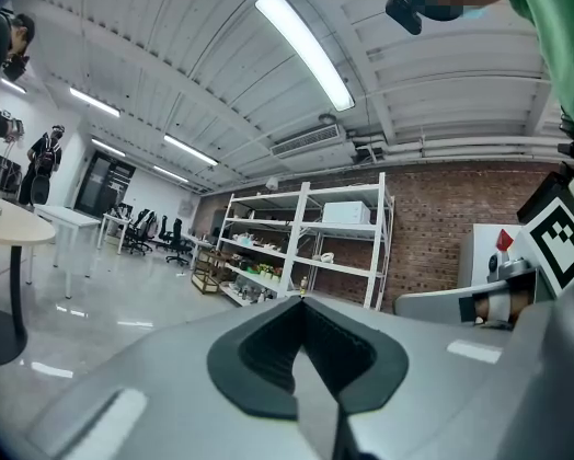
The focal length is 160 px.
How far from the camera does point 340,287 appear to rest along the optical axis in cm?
209.2

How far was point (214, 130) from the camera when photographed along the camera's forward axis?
2.737 metres

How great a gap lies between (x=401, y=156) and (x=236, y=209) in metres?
3.369

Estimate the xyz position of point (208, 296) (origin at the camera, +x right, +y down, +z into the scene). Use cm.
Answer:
(-133.2, 113.8, 261.1)

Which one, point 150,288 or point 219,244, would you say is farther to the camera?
point 219,244

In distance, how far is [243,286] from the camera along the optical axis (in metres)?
2.854

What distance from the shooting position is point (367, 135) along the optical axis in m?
1.939

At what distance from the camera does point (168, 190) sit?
5.354 meters

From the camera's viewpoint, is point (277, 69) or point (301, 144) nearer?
point (277, 69)

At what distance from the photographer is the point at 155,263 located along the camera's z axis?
3.345 meters

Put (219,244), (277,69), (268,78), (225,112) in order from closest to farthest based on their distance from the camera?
(277,69) → (268,78) → (225,112) → (219,244)

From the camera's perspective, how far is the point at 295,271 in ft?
8.591

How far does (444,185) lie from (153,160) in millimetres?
6894

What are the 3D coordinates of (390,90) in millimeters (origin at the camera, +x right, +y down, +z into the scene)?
(985, -1335, 1085)

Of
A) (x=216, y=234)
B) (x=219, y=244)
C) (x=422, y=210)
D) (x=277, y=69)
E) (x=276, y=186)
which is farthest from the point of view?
(x=216, y=234)

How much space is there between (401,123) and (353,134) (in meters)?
0.680

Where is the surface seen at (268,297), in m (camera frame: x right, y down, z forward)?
(-0.274, 1.006, 2.384)

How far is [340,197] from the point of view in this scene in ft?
6.387

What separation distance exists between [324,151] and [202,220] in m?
5.280

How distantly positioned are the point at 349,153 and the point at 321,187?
81.3 centimetres

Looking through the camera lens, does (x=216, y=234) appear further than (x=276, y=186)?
Yes

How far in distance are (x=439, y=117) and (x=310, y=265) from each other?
2.649 metres

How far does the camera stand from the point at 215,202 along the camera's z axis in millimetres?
5619
